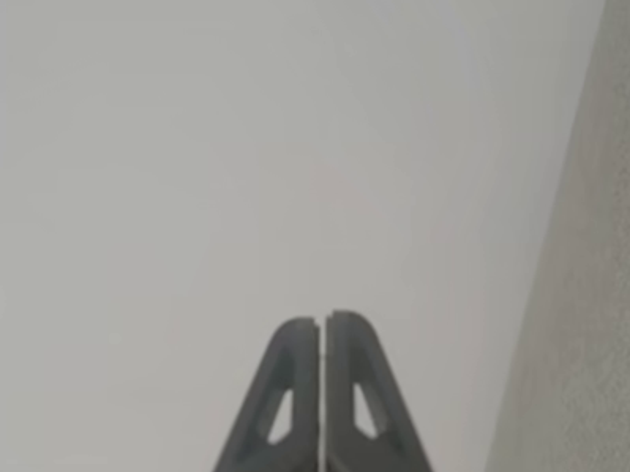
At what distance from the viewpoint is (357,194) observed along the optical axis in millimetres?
570

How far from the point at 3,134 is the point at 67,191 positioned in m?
0.058

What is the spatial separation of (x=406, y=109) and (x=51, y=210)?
0.267 m

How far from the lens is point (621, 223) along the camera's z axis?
0.322 meters

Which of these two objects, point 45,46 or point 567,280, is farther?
point 45,46

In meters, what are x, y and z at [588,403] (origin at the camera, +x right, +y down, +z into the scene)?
(0.121, 0.075, 0.349)

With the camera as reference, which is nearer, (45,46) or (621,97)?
(621,97)

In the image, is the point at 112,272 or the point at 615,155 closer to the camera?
the point at 615,155

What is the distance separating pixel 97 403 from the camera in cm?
64.1

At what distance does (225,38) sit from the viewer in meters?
0.513

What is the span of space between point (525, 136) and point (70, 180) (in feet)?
1.082

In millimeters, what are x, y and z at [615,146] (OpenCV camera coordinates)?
(129, -39, 335)

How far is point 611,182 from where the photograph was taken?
0.335m

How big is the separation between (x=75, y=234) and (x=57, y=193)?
34mm

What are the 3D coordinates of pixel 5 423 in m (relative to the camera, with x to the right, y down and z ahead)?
(-0.256, 0.156, 0.644)

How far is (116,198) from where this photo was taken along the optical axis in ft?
1.839

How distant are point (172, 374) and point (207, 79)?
247 millimetres

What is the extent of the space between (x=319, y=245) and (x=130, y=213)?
5.59 inches

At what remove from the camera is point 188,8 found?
50.3cm

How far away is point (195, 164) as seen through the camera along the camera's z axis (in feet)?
1.807

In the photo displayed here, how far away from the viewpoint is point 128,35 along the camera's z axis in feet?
1.666
